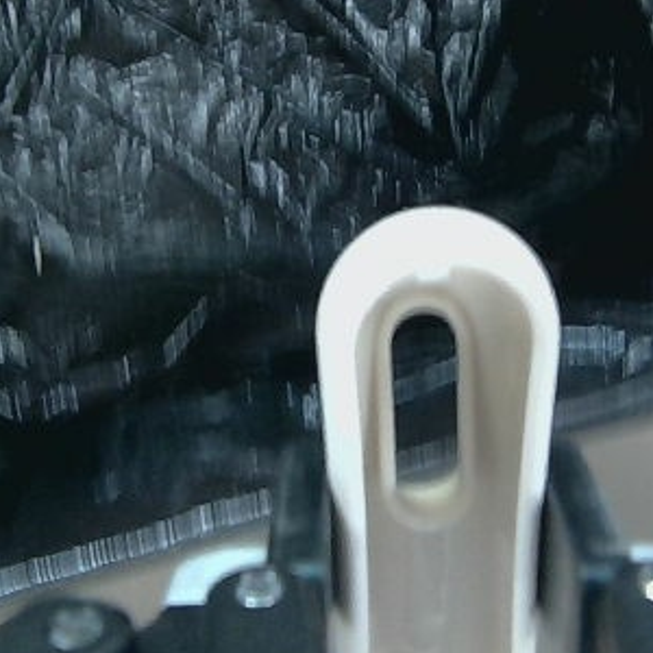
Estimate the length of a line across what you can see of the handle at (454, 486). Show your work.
Real size: about 2.9 cm
Endpoints: (331, 486), (543, 486)
Size in pixels = 543 - 331 = 212 px
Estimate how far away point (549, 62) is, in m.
0.34
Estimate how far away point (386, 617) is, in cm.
16.0
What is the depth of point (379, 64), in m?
0.34
